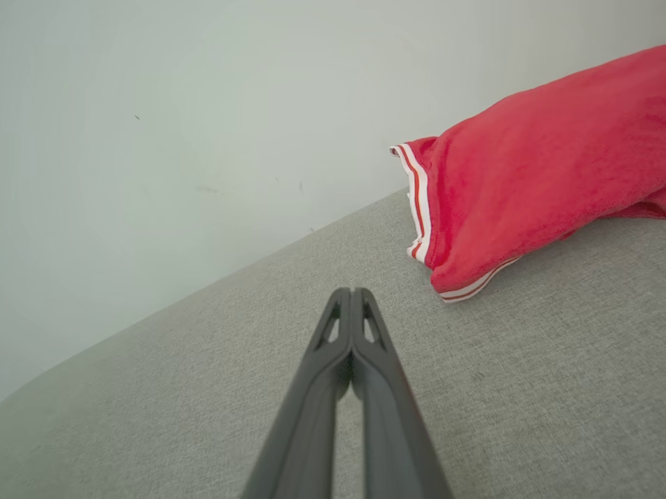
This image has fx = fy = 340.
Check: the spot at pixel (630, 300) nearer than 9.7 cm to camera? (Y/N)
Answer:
N
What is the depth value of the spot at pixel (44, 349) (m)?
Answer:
It's roughly 0.799 m from the lens.
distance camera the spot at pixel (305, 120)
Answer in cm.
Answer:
It's 60.0 cm away.
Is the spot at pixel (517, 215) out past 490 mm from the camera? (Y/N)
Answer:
N
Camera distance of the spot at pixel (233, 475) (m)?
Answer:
0.207 m or so.
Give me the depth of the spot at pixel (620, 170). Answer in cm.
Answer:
Estimated at 19.0 cm.
